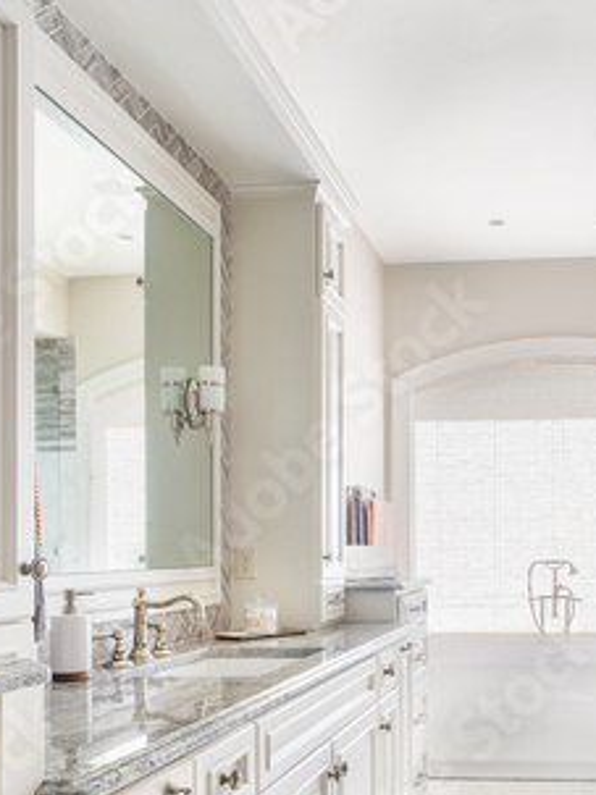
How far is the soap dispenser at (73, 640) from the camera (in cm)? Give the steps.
Opposite edges: (70, 589), (70, 682)
Actual size ≈ 19.8 cm
Size in the image = 682 - 589 = 93 px
Focal length ≈ 1090 px
Depth = focal length · actual size / size in the image = 1090 · 19.8 / 93 = 232.1 cm
